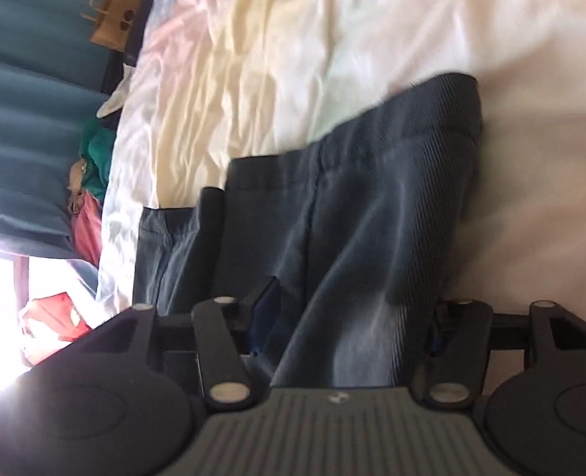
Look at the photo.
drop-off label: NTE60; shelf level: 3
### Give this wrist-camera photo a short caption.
Dark grey garment on pale fabric

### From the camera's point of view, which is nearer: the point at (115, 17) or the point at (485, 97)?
point at (485, 97)

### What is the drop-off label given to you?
NTE60

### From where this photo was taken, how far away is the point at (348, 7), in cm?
20.6

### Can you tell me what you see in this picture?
A crumpled dark grey piece of clothing lies on a pale, wrinkled cloth in front of your black gripper, with some red and green items off to the left.

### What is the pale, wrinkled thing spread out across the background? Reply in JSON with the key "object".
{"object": "cloth"}

